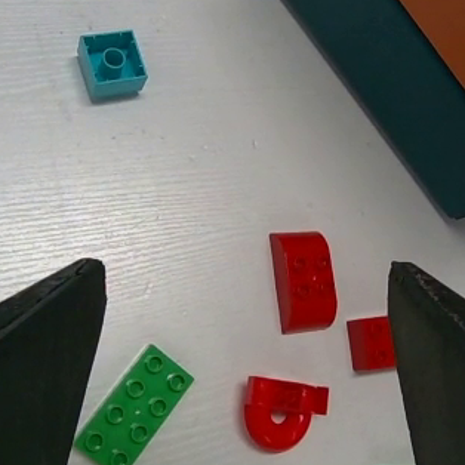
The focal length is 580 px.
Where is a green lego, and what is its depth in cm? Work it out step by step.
Position in the image: (135, 410)
Opposite edges: (95, 463), (171, 359)
Size in pixels = √((171 − 95)² + (463 − 359)²) = 129 px
Actual size ≈ 6.4 cm
Depth = focal length × actual size / size in pixels = 580 × 6.4 / 129 = 28.8 cm
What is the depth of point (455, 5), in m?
0.32
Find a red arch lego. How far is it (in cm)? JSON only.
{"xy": [283, 410], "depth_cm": 33.2}
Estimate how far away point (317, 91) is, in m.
0.42
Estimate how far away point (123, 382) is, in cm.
30.7
